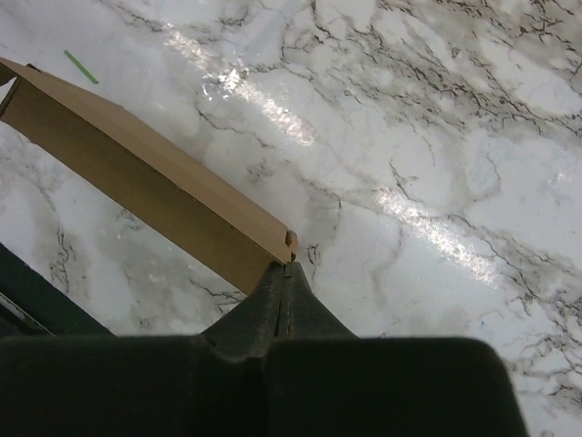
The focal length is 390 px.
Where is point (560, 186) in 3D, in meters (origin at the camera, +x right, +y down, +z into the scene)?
(0.167, -0.020, 0.232)

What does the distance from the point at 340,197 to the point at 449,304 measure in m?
0.096

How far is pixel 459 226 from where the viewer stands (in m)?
0.236

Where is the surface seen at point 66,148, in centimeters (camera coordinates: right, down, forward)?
(-9.3, -2.9, 16.1)

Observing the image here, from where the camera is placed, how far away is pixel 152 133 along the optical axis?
0.707 feet

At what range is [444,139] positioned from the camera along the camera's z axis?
0.234m

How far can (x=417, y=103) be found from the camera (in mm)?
234

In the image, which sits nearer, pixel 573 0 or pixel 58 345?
pixel 58 345

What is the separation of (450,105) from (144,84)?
190mm

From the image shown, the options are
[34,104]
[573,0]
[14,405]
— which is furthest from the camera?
[573,0]

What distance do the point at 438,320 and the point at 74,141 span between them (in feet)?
0.724

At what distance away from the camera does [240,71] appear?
0.239 metres

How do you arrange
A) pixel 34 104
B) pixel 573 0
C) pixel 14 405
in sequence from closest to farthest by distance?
1. pixel 14 405
2. pixel 34 104
3. pixel 573 0

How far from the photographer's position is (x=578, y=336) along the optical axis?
0.771 feet

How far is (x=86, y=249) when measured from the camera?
249 millimetres

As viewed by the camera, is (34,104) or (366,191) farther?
(366,191)

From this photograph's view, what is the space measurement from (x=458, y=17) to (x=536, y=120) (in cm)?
7.9

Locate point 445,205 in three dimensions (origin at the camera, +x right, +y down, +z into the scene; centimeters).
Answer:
(9.6, -0.8, 23.6)

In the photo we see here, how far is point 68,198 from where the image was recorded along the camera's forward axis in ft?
0.815

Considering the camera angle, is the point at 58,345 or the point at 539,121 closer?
the point at 58,345

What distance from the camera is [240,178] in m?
0.242

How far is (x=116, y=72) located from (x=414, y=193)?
0.202 m

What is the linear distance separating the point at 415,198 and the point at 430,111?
0.054 m
